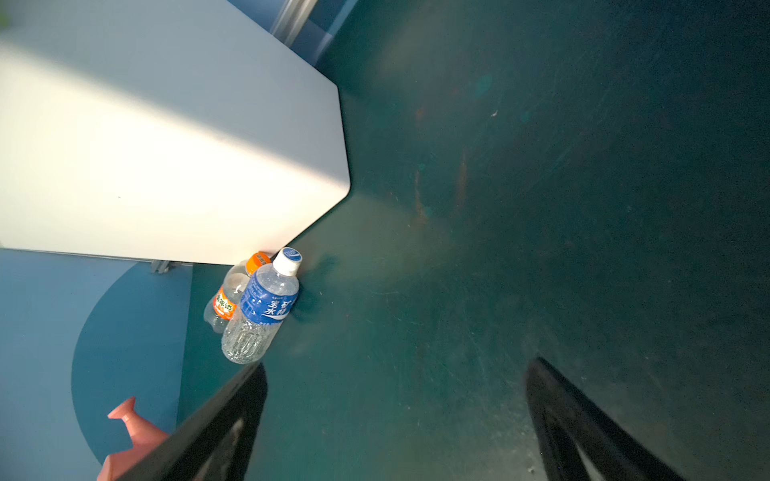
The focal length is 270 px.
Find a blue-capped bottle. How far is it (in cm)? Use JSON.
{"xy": [271, 291], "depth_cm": 33.9}
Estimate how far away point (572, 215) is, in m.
0.171
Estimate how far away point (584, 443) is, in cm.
6.7
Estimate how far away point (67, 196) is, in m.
0.241
